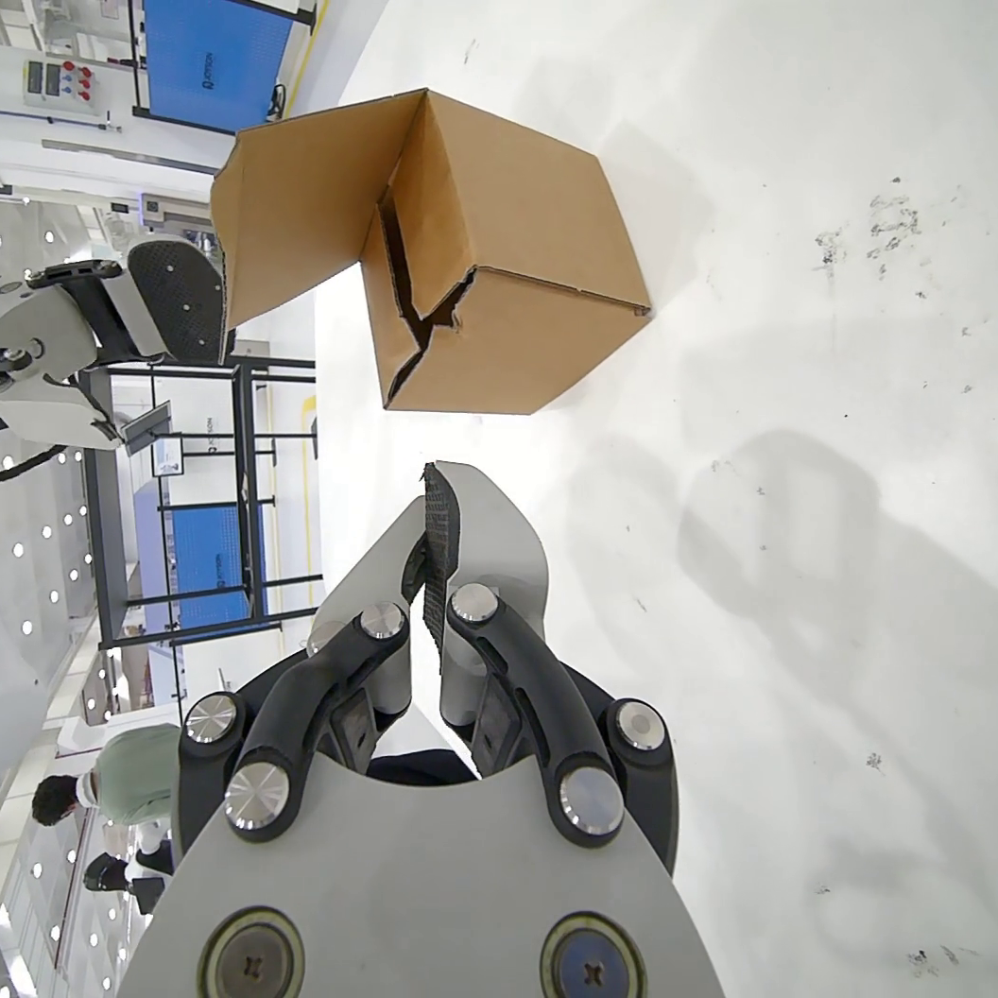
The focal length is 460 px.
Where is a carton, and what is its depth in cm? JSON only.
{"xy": [490, 293], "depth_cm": 14.0}
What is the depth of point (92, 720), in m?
4.299
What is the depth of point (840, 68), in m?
0.106
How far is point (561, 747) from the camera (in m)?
0.061
